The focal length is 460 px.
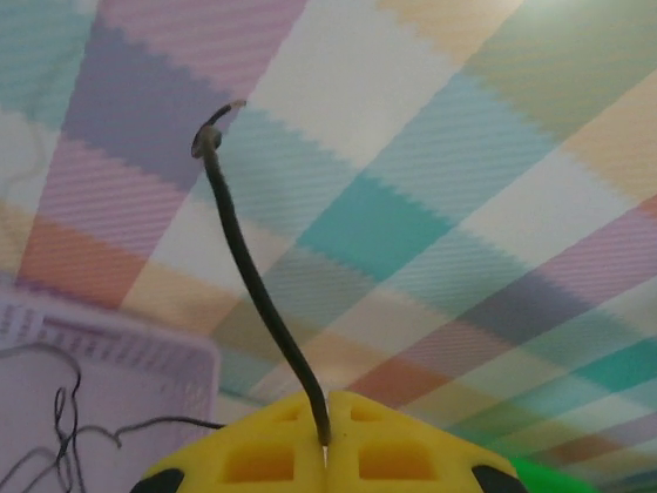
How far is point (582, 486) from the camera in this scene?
662 mm

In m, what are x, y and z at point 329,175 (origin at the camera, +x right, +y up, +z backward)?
(0.000, 0.048, -0.309)

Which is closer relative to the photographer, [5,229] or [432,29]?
[432,29]

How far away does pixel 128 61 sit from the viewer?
0.253 m

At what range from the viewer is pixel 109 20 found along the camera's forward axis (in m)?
0.236

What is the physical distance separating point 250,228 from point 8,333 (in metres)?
0.258

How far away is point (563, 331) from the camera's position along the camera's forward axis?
0.443m

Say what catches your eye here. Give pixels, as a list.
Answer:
- black cable (258, 288)

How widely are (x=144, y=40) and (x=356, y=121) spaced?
4.94 inches

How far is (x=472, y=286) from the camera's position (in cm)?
39.5

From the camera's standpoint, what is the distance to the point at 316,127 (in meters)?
0.282

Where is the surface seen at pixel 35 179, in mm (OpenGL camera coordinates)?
(-204, 47, -315)

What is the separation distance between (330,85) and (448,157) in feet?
0.298

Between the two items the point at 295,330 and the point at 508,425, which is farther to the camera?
the point at 508,425

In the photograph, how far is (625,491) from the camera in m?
0.774

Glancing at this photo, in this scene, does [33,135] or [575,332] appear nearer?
[33,135]

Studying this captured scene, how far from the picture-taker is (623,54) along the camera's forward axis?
24.5 cm

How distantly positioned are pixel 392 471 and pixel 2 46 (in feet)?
0.967
